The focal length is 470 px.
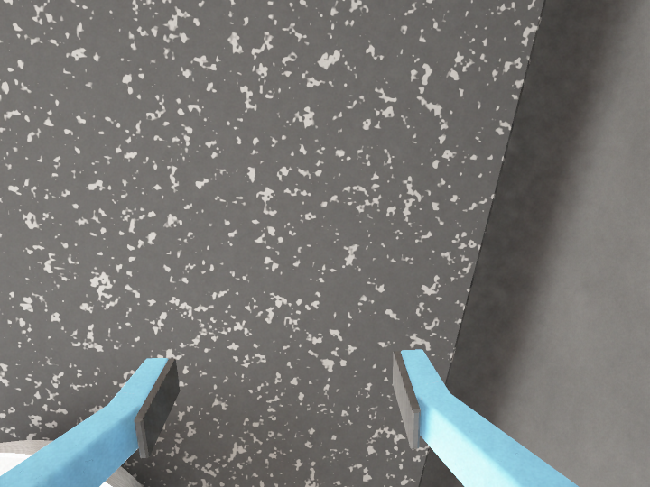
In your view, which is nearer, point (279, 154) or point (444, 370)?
point (279, 154)

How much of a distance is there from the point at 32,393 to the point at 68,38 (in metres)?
0.238

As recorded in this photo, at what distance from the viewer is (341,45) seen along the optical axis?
0.272m

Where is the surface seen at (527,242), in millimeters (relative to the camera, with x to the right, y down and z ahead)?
(164, -1, 379)

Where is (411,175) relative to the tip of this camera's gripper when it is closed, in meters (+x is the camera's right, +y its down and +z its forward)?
(0.064, -0.077, 0.165)

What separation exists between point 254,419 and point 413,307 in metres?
0.140

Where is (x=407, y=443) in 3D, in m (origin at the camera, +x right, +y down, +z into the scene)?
(0.061, 0.147, 0.345)

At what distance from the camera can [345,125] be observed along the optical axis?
0.930ft

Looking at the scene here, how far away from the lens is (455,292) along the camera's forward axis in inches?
12.35

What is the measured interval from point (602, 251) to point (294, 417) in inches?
9.11

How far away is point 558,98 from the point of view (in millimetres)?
365

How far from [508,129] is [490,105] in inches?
0.73

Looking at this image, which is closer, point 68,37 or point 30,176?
point 68,37

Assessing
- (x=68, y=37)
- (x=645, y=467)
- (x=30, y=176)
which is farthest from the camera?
(x=30, y=176)

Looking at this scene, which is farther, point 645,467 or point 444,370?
point 444,370

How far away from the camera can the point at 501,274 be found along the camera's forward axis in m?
0.418

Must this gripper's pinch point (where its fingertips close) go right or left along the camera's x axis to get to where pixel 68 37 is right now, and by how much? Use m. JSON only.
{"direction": "left", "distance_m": 0.136}

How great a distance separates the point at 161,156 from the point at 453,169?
7.11 inches

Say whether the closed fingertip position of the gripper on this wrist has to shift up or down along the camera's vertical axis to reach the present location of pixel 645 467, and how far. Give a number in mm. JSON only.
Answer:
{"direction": "down", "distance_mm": 75}

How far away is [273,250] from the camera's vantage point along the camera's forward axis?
0.304 meters

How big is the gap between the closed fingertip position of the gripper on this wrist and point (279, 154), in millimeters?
184

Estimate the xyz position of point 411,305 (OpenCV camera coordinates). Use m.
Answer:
(0.058, 0.042, 0.315)

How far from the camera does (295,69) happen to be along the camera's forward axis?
27.5cm

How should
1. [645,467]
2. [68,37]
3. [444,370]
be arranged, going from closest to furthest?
[645,467] → [68,37] → [444,370]

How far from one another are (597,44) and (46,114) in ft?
1.188

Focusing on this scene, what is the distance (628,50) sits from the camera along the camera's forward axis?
0.948 feet

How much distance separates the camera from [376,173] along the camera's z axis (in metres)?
0.292
